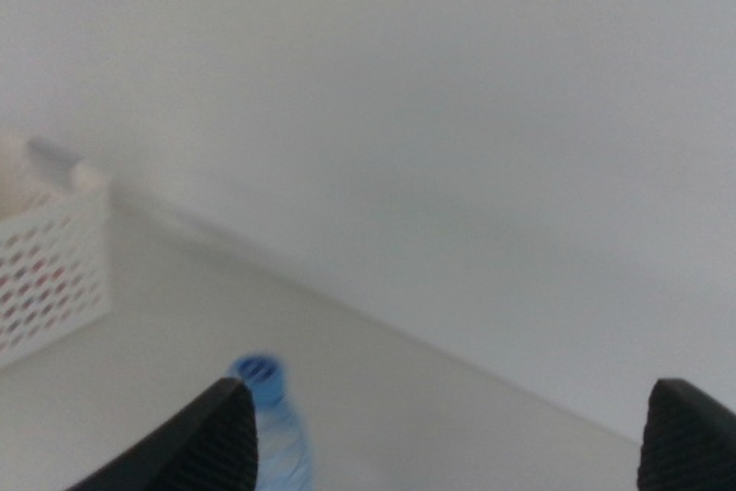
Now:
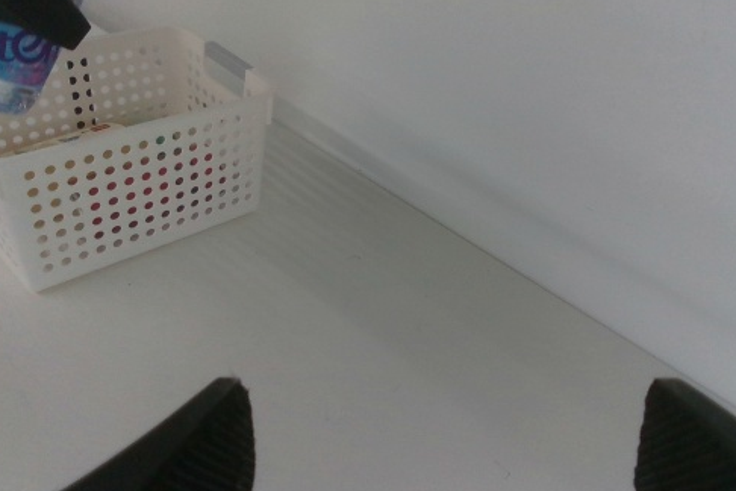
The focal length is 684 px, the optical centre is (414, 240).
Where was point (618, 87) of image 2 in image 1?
[487, 138]
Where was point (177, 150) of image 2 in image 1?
[15, 257]
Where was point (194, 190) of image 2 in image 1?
[41, 297]
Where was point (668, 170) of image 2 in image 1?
[549, 218]
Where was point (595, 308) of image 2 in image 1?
[500, 369]
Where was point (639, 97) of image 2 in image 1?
[509, 147]
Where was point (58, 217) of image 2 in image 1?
out of view
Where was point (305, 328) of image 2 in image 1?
hidden
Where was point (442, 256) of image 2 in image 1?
[335, 333]
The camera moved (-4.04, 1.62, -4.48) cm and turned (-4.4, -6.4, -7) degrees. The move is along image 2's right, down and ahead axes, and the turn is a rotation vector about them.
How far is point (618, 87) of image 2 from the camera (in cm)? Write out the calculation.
Same point in image 1: (487, 138)
Lens distortion: small
Without the rotation = (487, 138) rotated by (4.4, 6.4, 7) degrees = (583, 96)
Disparity in x = 583 − 618 = -35 px
Pixels from centre = 583 − 414 = 169 px
Depth = (focal length × move right − pixels from centre × move ahead) / disparity = (684 × (-4.04) − 169 × (-4.48)) / (-35) = (-2763.36 − (-757.12)) / (-35) = -2006.24 / (-35) = 57.3 cm
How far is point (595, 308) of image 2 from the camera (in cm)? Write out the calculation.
Same point in image 1: (500, 369)
Lens distortion: small
Without the rotation = (500, 369) rotated by (4.4, 6.4, 7) degrees = (564, 332)
Disparity in x = 564 − 595 = -31 px
Pixels from centre = 564 − 414 = 150 px
Depth = (focal length × move right − pixels from centre × move ahead) / disparity = (684 × (-4.04) − 150 × (-4.48)) / (-31) = (-2763.36 − (-672)) / (-31) = -2091.36 / (-31) = 67.5 cm
